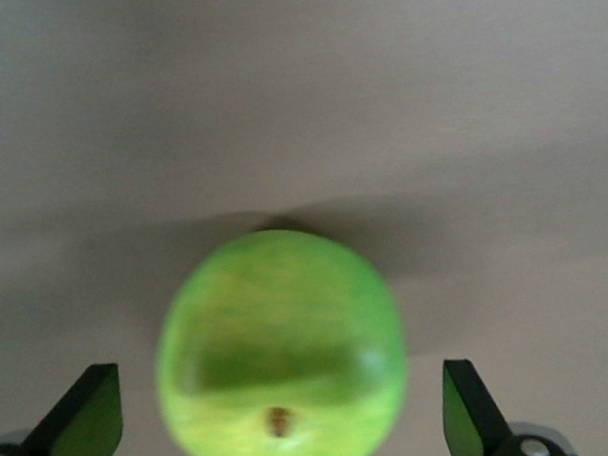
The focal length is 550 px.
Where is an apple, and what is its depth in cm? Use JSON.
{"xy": [281, 354], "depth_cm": 15.6}
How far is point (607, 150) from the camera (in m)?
0.195
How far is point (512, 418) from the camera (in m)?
0.256
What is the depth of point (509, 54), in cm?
18.0
